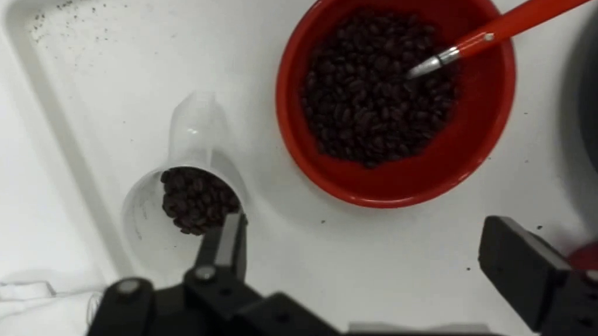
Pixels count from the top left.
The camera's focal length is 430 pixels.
Between the point at (548, 321) and the point at (380, 205), which is nearer the lens?
The point at (548, 321).
depth from camera for the point at (527, 121)
(Unit: centimetres)
36.1 cm.
Would the point at (255, 92) be more than 82 cm from the camera in this shot? True or false?
False.
How far is the point at (548, 321) located from the point at (457, 126), in centimetres?
25.8 cm.
the depth at the point at (405, 113), in centimetres?
33.2 cm.
Is it more than 60 cm from the camera to the point at (417, 180)? True or false?
False.
